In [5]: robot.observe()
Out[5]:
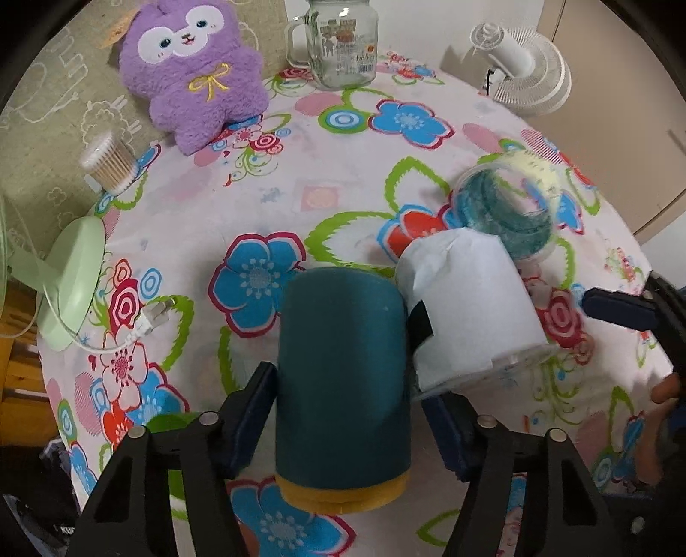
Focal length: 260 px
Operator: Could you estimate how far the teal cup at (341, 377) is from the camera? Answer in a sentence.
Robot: It's 0.096 metres away.
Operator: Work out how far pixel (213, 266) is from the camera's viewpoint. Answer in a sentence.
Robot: The camera is 0.181 metres from pixel (213, 266).
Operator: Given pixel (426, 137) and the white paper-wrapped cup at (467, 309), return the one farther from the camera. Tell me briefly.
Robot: Pixel (426, 137), by depth.
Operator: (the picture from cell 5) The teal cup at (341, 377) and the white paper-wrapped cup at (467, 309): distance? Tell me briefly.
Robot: About 0.055 metres apart.
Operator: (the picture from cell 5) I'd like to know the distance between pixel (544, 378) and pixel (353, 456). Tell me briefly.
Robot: 0.155 metres
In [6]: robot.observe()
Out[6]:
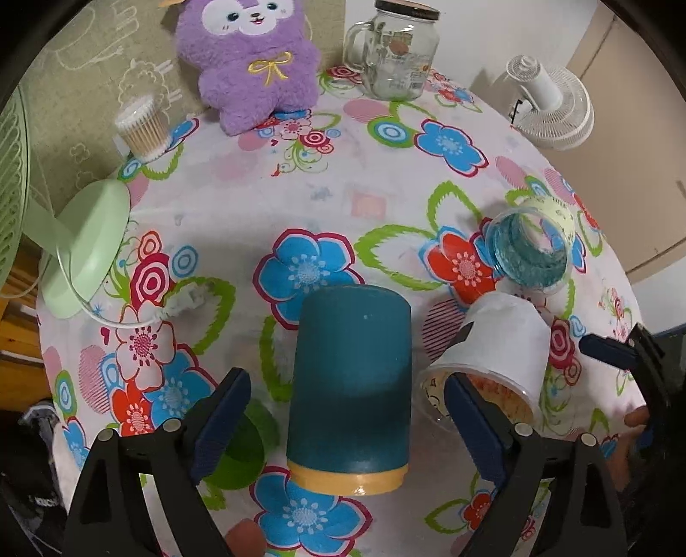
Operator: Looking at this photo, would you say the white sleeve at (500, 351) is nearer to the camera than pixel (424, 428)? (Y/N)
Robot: Y.
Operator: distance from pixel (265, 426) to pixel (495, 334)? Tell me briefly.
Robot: approx 0.152 metres
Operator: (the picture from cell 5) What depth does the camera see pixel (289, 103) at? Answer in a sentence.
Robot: I'd estimate 0.244 metres.
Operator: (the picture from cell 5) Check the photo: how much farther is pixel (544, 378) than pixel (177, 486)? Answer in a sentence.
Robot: Pixel (544, 378) is farther by 0.051 metres.
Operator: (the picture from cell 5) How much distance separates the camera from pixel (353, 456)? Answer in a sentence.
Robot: It's roughly 0.086 metres from the lens.
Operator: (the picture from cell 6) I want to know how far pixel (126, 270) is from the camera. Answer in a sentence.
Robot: I'd estimate 0.181 metres.
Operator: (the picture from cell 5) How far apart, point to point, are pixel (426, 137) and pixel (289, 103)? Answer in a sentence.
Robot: They're about 0.165 metres apart.
